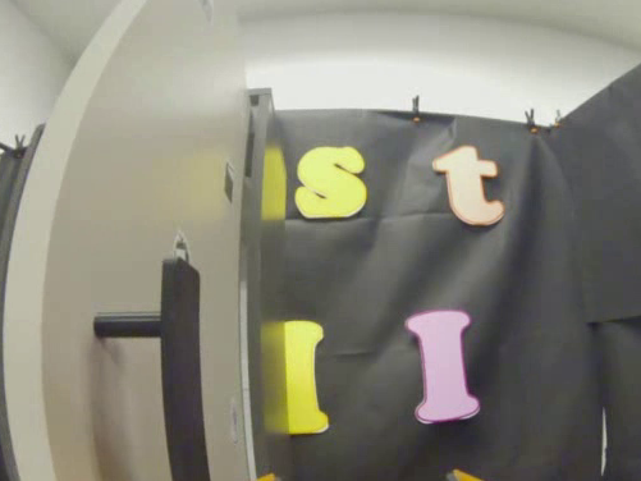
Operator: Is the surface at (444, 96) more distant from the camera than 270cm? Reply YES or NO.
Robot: NO
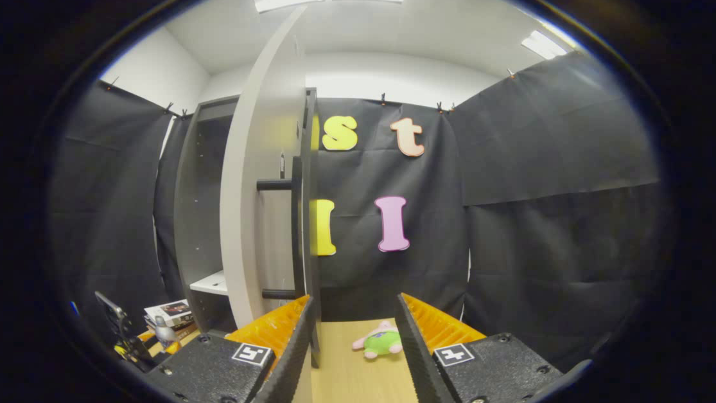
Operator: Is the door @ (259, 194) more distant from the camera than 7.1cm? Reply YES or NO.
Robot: YES
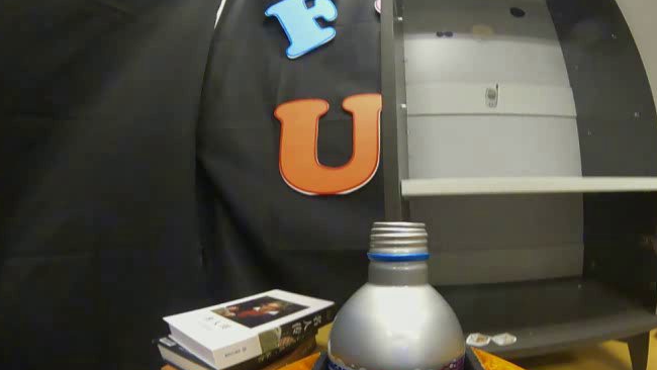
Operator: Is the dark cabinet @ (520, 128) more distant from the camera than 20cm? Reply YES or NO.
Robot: YES
